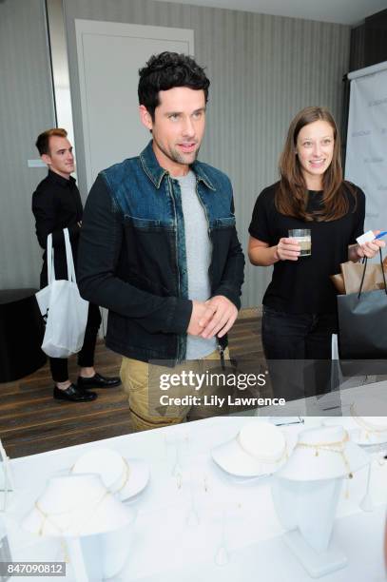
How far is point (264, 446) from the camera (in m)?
0.92
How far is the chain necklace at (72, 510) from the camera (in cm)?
62.4
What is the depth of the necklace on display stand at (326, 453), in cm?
72.5
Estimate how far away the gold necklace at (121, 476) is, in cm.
89.7
